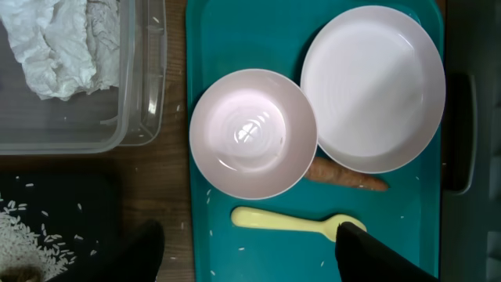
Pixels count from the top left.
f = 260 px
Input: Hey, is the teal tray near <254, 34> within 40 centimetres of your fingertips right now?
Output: Yes
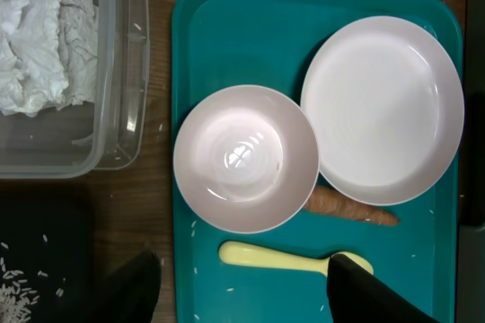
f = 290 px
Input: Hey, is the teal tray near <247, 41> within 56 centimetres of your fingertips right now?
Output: Yes
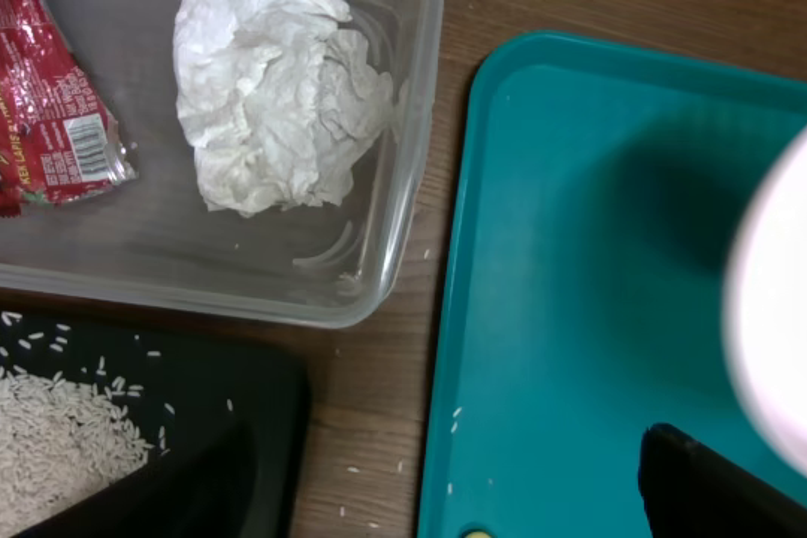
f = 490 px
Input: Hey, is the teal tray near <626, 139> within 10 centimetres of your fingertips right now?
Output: No
